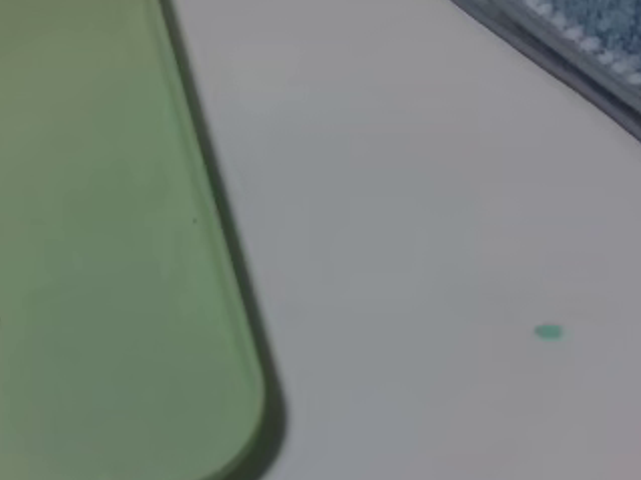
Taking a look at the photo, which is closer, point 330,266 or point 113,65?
point 330,266

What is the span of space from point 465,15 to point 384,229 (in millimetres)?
109

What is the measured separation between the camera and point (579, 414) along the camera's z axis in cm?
38.6

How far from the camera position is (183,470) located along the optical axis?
0.374 metres

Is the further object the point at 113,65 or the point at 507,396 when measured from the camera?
the point at 113,65

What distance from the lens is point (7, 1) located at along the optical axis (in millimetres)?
498

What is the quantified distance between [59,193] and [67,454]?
10.6 centimetres

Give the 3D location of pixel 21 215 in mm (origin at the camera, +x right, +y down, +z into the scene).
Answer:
(-108, -9, 436)

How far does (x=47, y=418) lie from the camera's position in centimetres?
38.8

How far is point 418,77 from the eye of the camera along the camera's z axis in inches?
18.51

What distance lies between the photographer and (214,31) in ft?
1.600

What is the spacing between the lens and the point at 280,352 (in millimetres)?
401

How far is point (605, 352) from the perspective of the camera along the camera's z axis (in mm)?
399

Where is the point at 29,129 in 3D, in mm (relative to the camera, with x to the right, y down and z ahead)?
(-111, -42, 459)

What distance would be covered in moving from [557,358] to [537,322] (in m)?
0.014

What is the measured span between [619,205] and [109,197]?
0.180 metres

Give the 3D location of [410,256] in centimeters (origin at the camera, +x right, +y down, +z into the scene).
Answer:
(3.1, 0.6, 42.3)

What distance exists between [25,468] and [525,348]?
0.543 feet

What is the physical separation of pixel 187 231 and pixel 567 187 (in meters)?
0.134

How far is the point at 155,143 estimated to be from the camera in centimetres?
45.3

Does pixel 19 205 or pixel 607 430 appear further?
pixel 19 205
